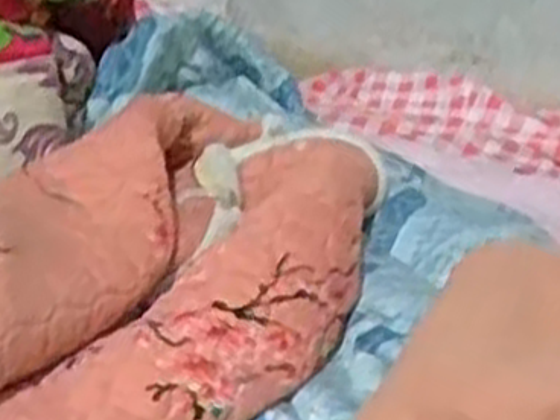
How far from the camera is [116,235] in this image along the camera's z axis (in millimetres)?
806

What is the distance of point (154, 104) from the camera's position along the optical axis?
89.8 cm

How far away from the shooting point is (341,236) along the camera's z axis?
0.83 m

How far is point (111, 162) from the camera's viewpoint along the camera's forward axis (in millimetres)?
855

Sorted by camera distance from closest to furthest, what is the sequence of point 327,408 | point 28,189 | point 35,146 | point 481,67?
1. point 327,408
2. point 28,189
3. point 35,146
4. point 481,67

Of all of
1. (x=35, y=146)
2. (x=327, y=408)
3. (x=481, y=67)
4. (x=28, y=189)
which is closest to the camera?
(x=327, y=408)

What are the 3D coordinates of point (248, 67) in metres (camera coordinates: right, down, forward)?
(-0.030, -0.137, 1.146)

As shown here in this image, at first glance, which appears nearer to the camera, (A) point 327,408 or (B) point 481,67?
(A) point 327,408

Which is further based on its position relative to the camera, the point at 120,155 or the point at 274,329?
the point at 120,155

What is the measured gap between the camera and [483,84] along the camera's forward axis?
4.073 ft

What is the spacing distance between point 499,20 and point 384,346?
1.758 ft

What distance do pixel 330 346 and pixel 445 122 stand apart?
46.9 centimetres

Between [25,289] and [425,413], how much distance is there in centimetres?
27.7

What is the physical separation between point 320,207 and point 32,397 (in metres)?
0.25

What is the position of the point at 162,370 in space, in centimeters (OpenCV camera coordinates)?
(-7.5, 10.2, 74.4)

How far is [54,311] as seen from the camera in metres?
0.74

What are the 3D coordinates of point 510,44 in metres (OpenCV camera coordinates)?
(0.244, -0.174, 1.245)

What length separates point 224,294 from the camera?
78.5 cm

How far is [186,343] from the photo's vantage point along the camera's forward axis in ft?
2.49

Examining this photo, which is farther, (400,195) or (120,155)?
(400,195)

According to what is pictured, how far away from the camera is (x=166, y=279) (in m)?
0.84

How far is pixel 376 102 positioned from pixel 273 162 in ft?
1.06

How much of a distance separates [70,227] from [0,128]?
188 mm
